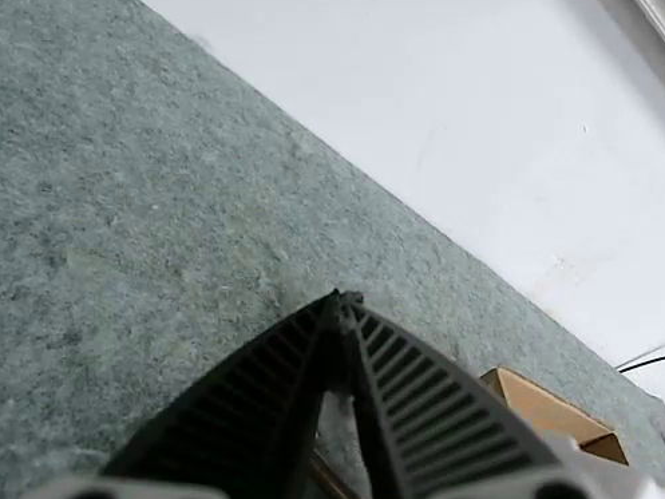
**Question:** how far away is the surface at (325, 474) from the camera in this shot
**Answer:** The surface at (325, 474) sits about 27.2 centimetres away.

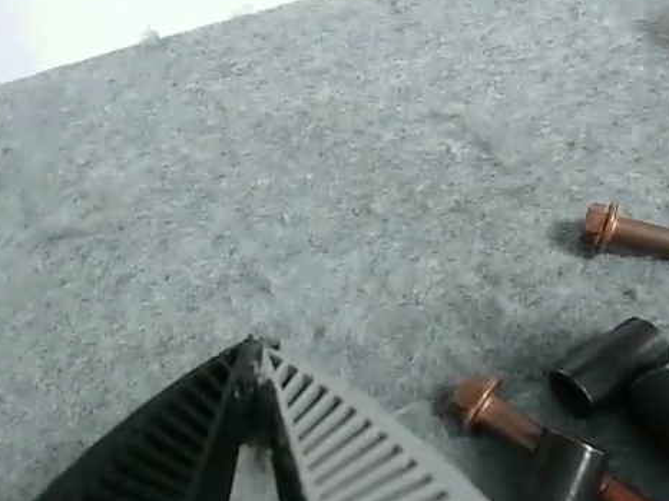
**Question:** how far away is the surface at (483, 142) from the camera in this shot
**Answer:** The surface at (483, 142) sits about 30.1 centimetres away.

